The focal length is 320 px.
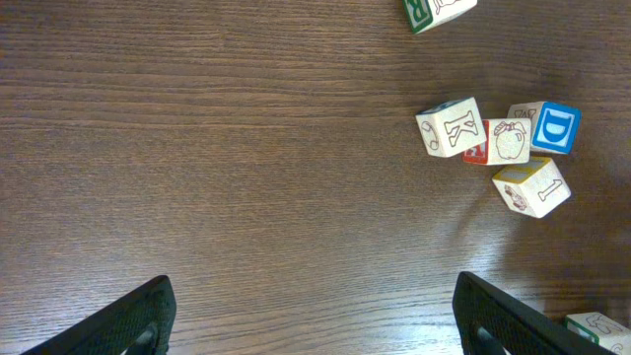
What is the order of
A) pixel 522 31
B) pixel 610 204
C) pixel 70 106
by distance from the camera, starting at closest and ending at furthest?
pixel 70 106, pixel 522 31, pixel 610 204

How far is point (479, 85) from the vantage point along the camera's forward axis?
23.5 cm

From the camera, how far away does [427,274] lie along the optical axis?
0.250 m

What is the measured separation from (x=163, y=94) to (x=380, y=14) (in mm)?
157

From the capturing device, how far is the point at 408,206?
241mm

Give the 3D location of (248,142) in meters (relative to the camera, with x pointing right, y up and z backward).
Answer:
(-0.046, 0.025, -0.220)

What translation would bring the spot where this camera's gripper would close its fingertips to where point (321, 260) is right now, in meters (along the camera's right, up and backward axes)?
(0.005, -0.028, -0.142)

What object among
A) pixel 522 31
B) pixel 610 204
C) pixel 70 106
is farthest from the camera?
pixel 610 204

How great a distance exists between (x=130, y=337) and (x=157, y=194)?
160mm

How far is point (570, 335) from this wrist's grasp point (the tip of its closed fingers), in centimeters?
6.1

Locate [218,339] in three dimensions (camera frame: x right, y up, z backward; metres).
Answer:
(-0.073, -0.120, -0.236)

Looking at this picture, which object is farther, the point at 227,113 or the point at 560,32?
the point at 560,32

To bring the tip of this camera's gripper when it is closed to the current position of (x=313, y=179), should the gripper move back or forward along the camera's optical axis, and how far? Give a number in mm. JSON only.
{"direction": "forward", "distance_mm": 134}

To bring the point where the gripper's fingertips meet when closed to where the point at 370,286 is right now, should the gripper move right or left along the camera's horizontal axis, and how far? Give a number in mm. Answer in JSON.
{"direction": "right", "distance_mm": 42}

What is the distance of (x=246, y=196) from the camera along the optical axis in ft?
0.738

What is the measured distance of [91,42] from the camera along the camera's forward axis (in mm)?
201

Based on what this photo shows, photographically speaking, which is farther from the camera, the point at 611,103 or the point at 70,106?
the point at 611,103

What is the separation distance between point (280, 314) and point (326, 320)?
3.6cm

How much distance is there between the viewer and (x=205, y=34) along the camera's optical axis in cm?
20.9

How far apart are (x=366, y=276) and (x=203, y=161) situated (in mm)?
146

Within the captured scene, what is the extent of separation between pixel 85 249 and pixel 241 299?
11.1 cm

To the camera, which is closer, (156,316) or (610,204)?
(156,316)

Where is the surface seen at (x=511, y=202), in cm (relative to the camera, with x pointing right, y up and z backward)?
(14.7, -1.9, -24.0)

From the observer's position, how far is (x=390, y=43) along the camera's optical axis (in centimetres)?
22.4

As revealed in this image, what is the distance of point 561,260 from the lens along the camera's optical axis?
26.3cm

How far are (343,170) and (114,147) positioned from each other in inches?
6.10

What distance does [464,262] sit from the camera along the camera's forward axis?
25.2 cm
